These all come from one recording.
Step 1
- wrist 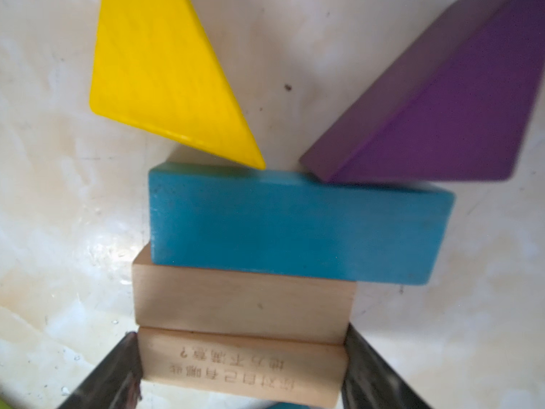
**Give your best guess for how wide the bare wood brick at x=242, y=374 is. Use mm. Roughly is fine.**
Measured across, the bare wood brick at x=242, y=374 comes to 22 millimeters.

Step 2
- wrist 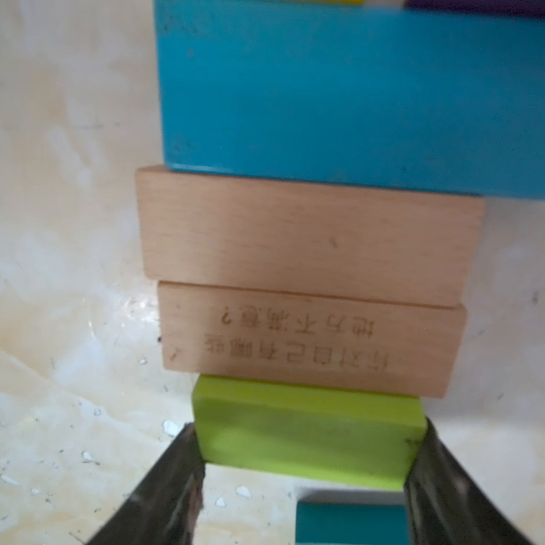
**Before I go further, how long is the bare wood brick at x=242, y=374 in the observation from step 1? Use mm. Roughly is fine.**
The longest side of the bare wood brick at x=242, y=374 in the observation from step 1 is approximately 72 millimeters.

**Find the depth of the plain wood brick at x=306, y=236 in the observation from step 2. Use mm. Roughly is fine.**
The estimated depth of the plain wood brick at x=306, y=236 in the observation from step 2 from the camera is 67 millimeters.

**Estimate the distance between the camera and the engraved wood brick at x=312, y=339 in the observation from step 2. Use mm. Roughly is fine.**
The depth at the engraved wood brick at x=312, y=339 in the observation from step 2 is 75 millimeters.

